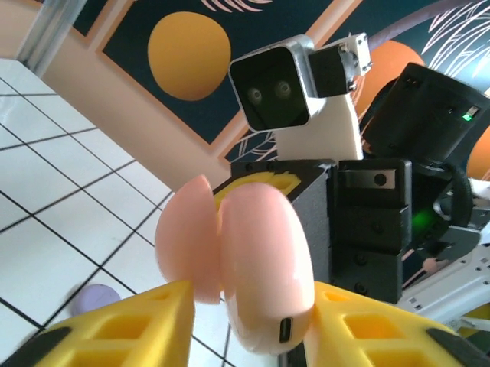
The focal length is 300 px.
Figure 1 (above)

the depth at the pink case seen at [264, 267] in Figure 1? Somewhere near 72 millimetres.
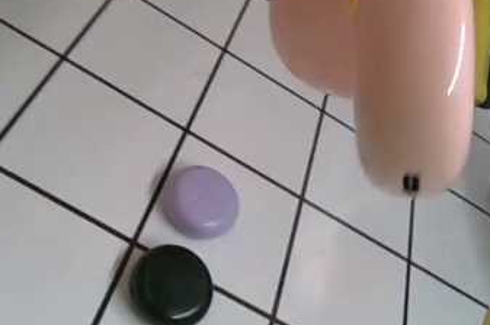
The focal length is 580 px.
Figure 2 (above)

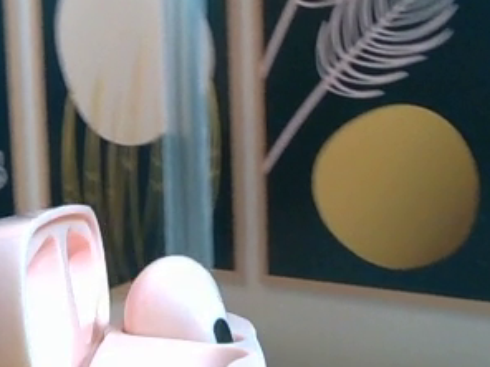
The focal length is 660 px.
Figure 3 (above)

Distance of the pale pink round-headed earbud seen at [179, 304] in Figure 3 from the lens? 82 millimetres from the camera.
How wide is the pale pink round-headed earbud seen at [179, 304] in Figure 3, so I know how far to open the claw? Roughly 12 millimetres.
